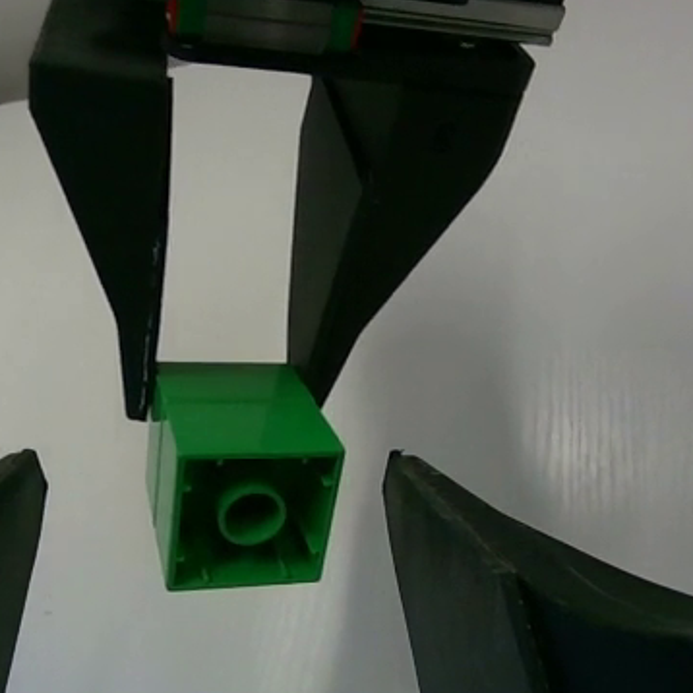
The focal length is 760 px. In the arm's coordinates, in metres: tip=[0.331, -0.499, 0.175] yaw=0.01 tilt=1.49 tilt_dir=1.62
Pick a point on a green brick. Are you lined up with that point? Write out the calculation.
Green brick: pixel (244, 453)
Spot straight below the gripper: (210, 476)
Offset right in the picture ≈ 0.012 m
Offset up in the picture ≈ -0.003 m
Picture right, in the arm's axes = (cos(yaw), sin(yaw)) = (cos(0.01), sin(0.01)) = (1.000, 0.010)
Picture up, in the arm's axes = (-sin(yaw), cos(yaw)) = (-0.010, 1.000)
Move = offset right * picture right + offset up * picture up = 0.012 * (1.000, 0.010) + (-0.003) * (-0.010, 1.000) = (0.012, -0.003) m
Goal = tip + move = (0.331, -0.499) + (0.012, -0.003) = (0.343, -0.502) m
Length of the move = sqrt(0.012^2 + (-0.003)^2) = 0.012 m
Lined up (within 0.02 m)? 0.012 < 0.02, so yes
